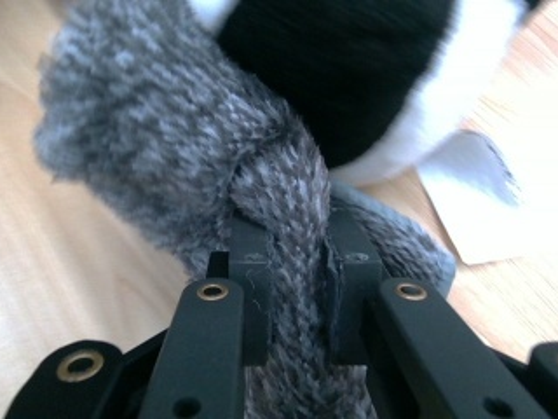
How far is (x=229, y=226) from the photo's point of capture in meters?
0.092

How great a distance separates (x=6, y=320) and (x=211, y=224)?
0.383ft

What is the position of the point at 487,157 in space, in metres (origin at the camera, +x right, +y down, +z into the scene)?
(0.107, -0.027, 0.200)

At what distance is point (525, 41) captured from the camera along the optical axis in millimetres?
234

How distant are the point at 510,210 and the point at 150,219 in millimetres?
173

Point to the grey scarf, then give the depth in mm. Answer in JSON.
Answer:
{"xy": [176, 147], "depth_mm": 84}

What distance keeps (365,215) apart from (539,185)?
14.9 centimetres

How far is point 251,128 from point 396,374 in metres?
0.056

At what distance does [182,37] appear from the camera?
0.270ft

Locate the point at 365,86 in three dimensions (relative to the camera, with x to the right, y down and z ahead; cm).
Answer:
(2.4, -3.4, 10.6)

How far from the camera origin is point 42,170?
174mm

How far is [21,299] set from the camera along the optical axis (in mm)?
152

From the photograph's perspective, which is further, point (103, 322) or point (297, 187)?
point (103, 322)

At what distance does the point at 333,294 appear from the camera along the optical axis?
0.262 ft

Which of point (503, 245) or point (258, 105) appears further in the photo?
point (503, 245)

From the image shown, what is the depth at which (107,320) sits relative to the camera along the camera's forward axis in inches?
6.00

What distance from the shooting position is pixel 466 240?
18.2cm
